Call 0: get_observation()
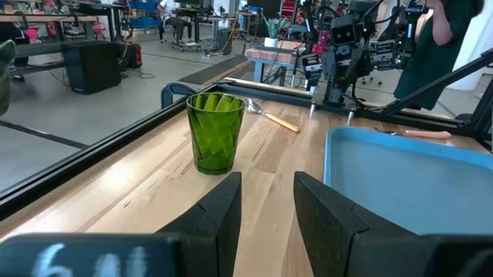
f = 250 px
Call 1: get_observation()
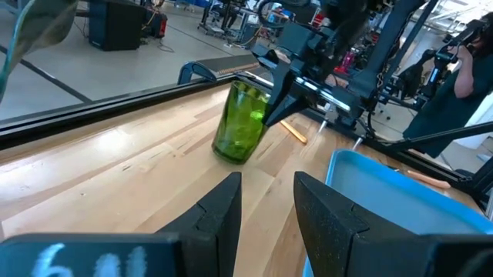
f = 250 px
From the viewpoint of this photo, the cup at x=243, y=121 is 37 centimetres away.
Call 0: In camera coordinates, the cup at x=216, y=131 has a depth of 37 centimetres.
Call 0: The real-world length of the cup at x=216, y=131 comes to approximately 14 centimetres.
